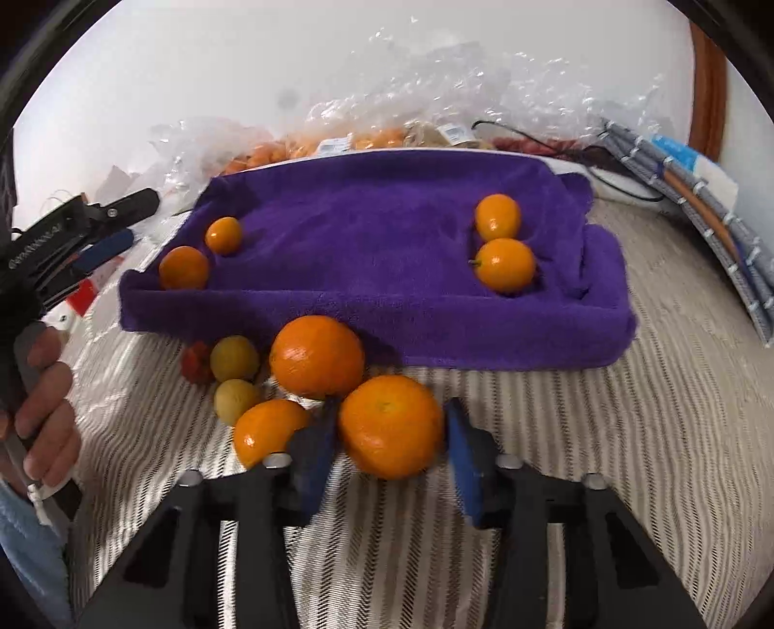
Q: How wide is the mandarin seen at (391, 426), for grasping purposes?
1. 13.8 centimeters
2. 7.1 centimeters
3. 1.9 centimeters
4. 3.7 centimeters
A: 4
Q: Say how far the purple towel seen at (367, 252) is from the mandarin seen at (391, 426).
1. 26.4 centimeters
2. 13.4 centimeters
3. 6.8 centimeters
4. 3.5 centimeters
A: 2
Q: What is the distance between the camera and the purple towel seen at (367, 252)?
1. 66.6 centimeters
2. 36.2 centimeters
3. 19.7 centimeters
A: 3
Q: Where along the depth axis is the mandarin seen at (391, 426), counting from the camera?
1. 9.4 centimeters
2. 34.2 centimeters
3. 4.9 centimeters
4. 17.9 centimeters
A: 1
